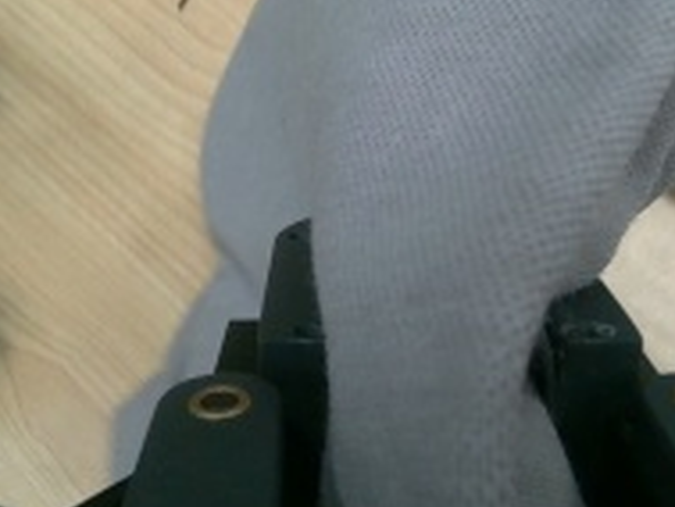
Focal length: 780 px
(1) Not the pixel distance, the real one: how far is the surface at <183, 198> from the surface at <491, 105>? [cm]
Solution: 20.2
(2) what depth is the surface at <123, 312> at
[cm]
Solution: 26.4
(3) Say the depth of the surface at <376, 373>. [cm]
Solution: 7.7
